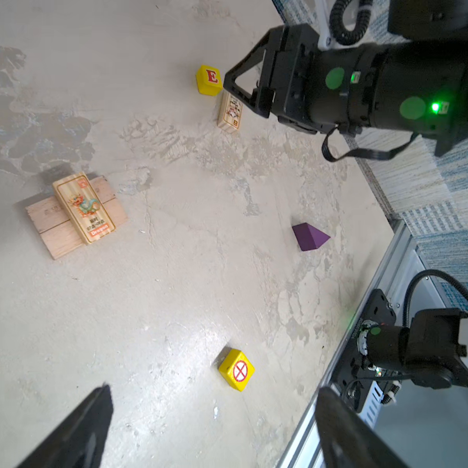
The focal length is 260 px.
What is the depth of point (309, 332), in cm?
39.2
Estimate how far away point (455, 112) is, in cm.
16.7
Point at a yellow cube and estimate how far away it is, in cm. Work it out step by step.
Position in the image: (235, 367)
Edges: (224, 360), (249, 378)
Span in pixels = sqrt((249 - 224)^2 + (378 - 360)^2) = 31 px
True span: about 3.5 cm
Depth = focal length * true span / span in pixels = 260 * 3.5 / 31 = 29.4 cm
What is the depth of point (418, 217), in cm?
58.7
